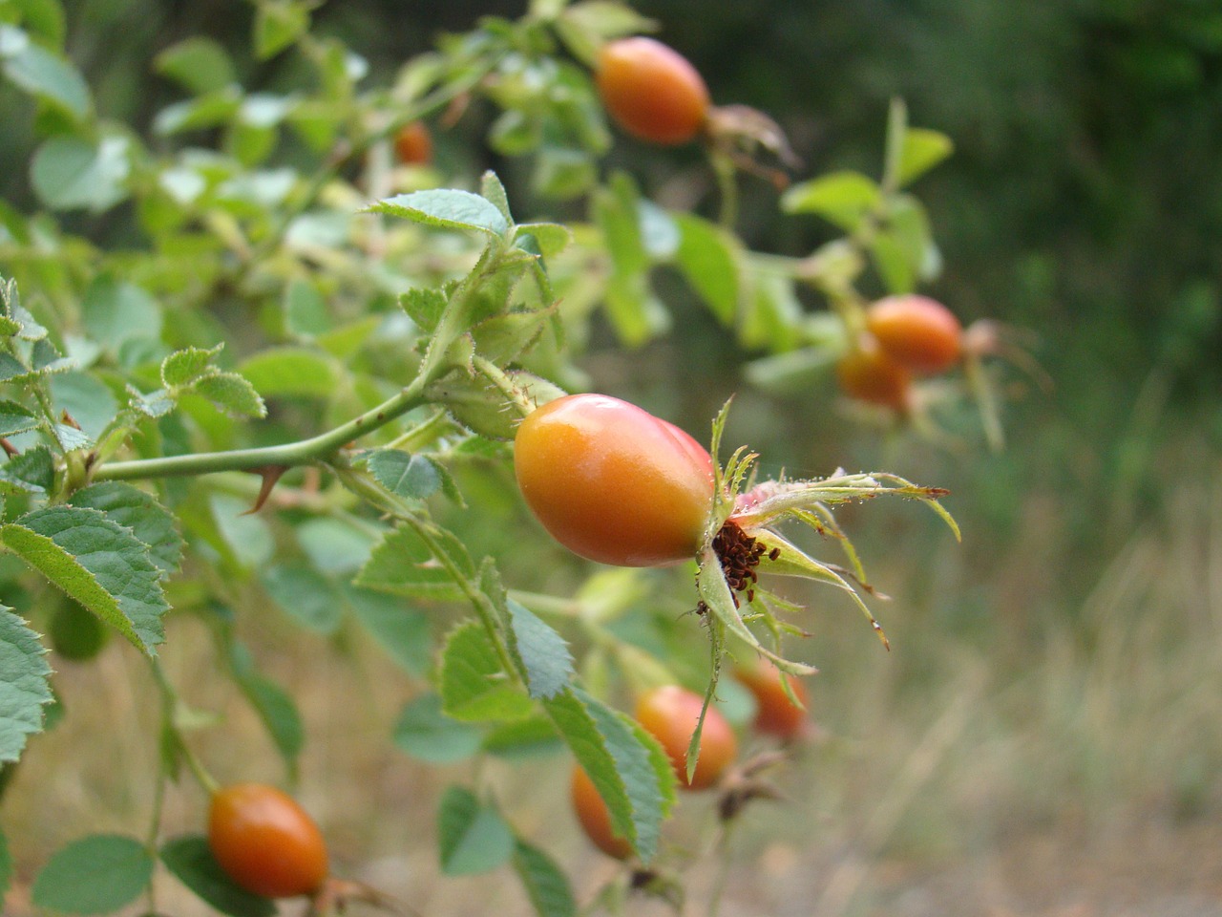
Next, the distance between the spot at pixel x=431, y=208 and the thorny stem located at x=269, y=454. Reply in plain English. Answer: Estimated: 2.8 cm.
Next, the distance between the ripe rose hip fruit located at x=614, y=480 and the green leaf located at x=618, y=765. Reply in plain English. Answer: Estimated: 3.8 cm.
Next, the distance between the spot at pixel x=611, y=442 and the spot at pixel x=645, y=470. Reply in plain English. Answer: Estimated: 0.4 cm.
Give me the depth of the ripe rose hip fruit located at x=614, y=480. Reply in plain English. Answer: About 13.5 cm from the camera.
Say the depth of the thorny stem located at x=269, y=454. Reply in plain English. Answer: 14.5 cm from the camera.
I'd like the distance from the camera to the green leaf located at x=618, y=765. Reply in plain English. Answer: Close to 15.9 cm.
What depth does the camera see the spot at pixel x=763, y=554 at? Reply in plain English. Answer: The spot at pixel x=763, y=554 sits about 14.4 cm away.
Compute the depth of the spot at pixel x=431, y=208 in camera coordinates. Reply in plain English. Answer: It's about 13.6 cm away.
